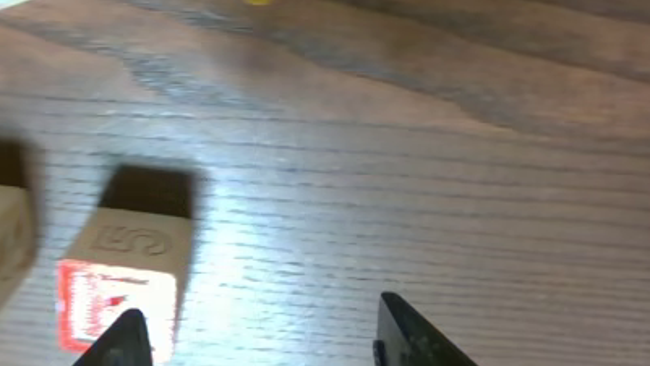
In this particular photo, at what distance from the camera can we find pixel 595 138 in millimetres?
159

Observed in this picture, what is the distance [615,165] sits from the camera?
163 millimetres

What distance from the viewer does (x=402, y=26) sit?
140 mm

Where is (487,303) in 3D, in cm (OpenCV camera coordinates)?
(5.0, 3.8, 17.9)

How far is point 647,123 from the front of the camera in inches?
6.25

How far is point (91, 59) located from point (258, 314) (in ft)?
0.31

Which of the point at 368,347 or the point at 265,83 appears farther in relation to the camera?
the point at 368,347

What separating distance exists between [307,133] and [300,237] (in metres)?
0.03

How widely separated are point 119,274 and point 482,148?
0.10 m

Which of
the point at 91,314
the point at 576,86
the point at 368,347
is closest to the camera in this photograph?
the point at 91,314

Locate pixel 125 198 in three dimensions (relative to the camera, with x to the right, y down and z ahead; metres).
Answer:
(-0.060, 0.005, 0.152)

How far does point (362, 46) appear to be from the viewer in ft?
0.46

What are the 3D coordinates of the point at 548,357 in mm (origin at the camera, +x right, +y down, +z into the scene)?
(73, 57, 190)

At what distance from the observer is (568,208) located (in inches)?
6.59

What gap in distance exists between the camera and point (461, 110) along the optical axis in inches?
5.96

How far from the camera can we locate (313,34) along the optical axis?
0.14m

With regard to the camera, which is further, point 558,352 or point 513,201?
point 558,352

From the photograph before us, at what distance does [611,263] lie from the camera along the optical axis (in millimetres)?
177

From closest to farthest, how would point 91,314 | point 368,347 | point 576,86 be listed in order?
point 91,314
point 576,86
point 368,347

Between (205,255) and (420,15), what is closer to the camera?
(420,15)

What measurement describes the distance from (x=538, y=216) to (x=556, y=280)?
2.5 cm

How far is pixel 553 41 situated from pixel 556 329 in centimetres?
9.4

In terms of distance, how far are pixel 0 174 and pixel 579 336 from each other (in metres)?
0.19
